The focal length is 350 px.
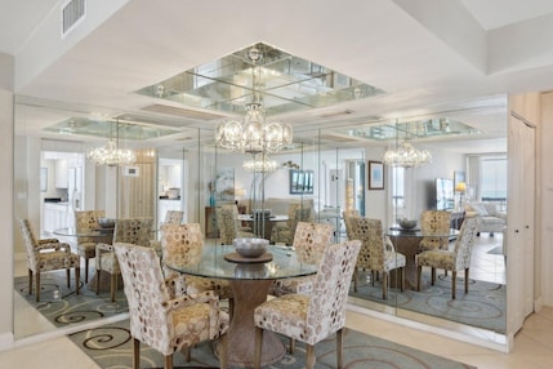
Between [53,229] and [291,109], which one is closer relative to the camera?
[53,229]

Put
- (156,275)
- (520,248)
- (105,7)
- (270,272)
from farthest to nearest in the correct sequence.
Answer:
(520,248) > (270,272) > (156,275) > (105,7)

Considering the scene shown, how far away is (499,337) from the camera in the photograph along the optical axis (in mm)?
3271

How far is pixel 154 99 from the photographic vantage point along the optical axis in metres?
3.63

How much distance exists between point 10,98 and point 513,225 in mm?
4852

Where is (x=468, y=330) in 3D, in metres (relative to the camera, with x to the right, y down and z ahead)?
(1.84, 1.41, 3.45)

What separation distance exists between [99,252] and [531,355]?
451 centimetres

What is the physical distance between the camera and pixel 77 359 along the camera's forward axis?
2.87 meters

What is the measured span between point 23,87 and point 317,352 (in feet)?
11.5

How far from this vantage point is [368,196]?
179 inches

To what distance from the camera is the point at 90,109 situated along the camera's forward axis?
3.75 m

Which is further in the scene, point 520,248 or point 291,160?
point 291,160

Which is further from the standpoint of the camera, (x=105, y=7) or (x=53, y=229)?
(x=53, y=229)

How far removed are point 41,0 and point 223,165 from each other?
3198 millimetres

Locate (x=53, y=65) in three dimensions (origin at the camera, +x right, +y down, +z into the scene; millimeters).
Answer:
(-1644, -877, 2510)

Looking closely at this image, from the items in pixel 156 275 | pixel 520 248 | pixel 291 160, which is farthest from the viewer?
pixel 291 160

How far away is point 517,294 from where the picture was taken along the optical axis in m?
3.48

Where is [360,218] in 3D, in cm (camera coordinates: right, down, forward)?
(104, 43, 443)

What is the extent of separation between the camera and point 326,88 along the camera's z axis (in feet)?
12.3

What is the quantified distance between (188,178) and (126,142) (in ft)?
3.46

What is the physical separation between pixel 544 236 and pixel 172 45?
477cm

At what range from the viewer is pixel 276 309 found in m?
2.67

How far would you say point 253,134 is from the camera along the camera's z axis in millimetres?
3182
